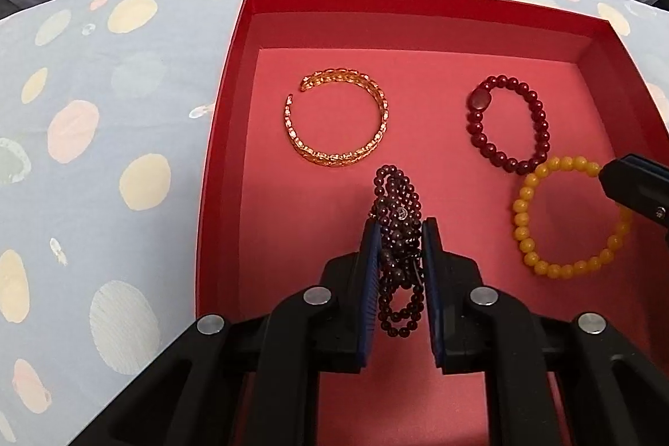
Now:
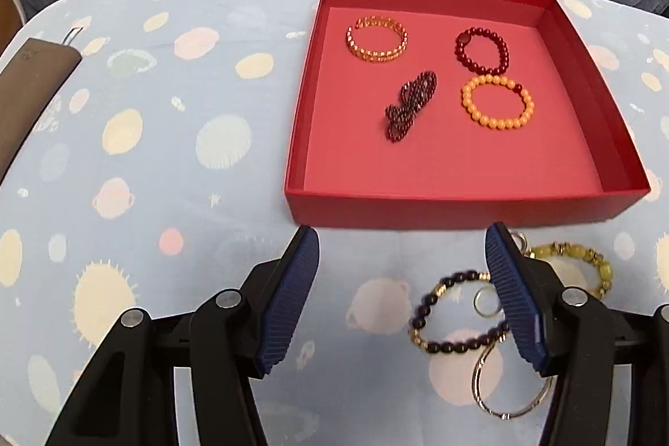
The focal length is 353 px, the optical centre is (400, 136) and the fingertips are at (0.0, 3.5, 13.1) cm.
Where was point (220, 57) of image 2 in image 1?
[100, 160]
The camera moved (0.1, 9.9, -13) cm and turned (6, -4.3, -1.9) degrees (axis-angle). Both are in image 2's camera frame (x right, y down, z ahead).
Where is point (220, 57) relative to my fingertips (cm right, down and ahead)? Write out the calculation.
Same point in image 1: (100, 160)
Lens distortion: too large to triangulate
Estimated depth: about 29.3 cm
Right of the camera: about -16.7 cm
Down from the camera: about -7.4 cm
Offset = (right, down, depth) - fingertips = (-16.7, -7.4, 29.3) - (0.0, 3.5, 13.1) = (-16.7, -10.9, 16.2) cm
If I closed now, would that point be between the fingertips? no
